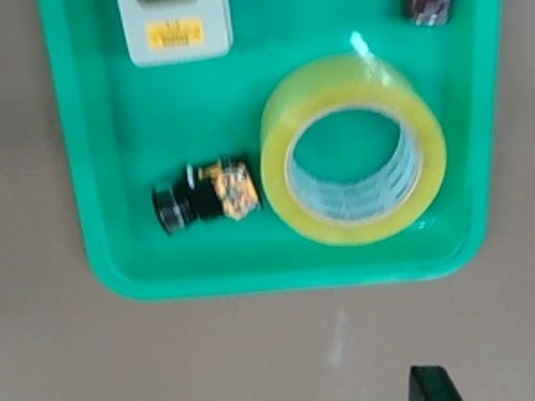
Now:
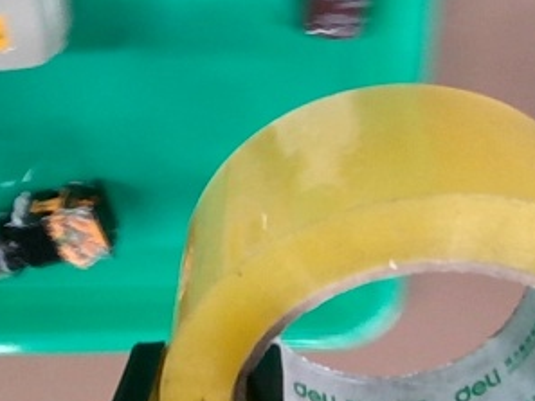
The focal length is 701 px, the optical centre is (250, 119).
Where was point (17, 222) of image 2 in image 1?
[191, 183]
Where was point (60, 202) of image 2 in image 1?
[219, 168]
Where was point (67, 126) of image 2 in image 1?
[223, 110]
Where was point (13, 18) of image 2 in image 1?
[208, 20]
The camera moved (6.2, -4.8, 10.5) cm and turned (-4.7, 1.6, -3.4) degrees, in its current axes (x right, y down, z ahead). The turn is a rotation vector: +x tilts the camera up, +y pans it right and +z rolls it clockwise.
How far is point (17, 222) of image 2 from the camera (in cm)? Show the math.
Same point in image 1: (191, 183)
Lens distortion: small
With the camera's turn undone = (191, 183) rotated by (4.7, -1.6, 3.4) degrees = (170, 121)
Shift in x = 170 - 17 = 153 px
Pixels from centre = 170 - 250 = -80 px
Depth = (focal length × move right - pixels from centre × move ahead) / shift = (701 × 6.2 - (-80) × 10.5) / 153 = (4346.2 - (-840)) / 153 = 5186.2 / 153 = 33.9 cm
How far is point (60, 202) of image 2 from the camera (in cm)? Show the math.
Same point in image 1: (219, 168)
Lens distortion: small
With the camera's turn undone = (219, 168) rotated by (4.7, -1.6, 3.4) degrees = (198, 108)
Shift in x = 198 - 60 = 138 px
Pixels from centre = 198 - 250 = -52 px
Depth = (focal length × move right - pixels from centre × move ahead) / shift = (701 × 6.2 - (-52) × 10.5) / 138 = (4346.2 - (-546)) / 138 = 4892.2 / 138 = 35.5 cm
